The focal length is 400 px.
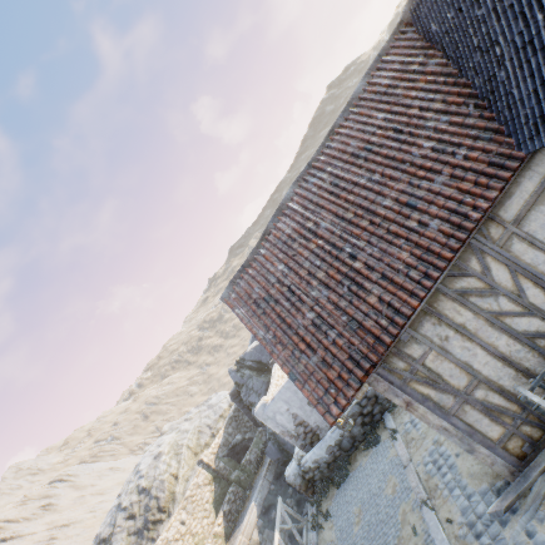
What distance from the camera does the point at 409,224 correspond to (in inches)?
286

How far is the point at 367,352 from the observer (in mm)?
6967

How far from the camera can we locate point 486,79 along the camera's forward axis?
22.2ft

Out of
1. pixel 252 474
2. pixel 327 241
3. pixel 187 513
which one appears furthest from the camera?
pixel 252 474

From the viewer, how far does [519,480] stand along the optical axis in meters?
6.84

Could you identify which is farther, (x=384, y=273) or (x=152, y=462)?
(x=152, y=462)

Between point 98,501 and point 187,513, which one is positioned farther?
point 98,501

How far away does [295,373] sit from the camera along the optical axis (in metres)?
7.88

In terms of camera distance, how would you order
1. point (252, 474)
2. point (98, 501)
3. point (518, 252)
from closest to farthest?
point (518, 252), point (252, 474), point (98, 501)

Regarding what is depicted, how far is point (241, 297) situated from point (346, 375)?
3468 mm

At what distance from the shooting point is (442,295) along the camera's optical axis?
682cm

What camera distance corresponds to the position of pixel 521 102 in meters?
6.04

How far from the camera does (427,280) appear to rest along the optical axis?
6751 mm

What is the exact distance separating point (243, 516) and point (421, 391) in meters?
17.9

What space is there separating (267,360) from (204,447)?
444 inches

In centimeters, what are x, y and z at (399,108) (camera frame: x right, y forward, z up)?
(263, 845, 345)

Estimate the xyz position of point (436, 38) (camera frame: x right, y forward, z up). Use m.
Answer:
(3.23, 8.00, 4.67)

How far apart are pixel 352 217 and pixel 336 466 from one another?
29.8 feet

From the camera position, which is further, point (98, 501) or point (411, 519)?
point (98, 501)

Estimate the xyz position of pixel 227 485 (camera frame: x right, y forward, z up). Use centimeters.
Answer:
(-272, 2392, -1243)

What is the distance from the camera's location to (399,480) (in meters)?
10.2

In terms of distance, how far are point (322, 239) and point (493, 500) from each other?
17.9ft

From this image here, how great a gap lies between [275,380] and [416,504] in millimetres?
9291
